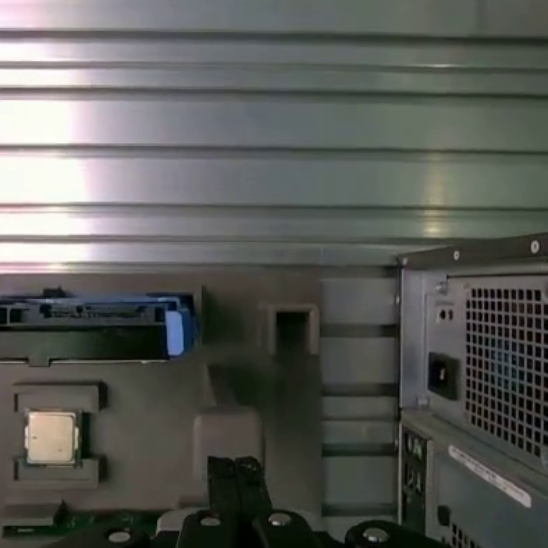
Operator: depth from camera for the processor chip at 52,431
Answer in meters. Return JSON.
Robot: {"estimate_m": 0.343}
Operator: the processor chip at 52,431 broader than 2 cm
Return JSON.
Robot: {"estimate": true}
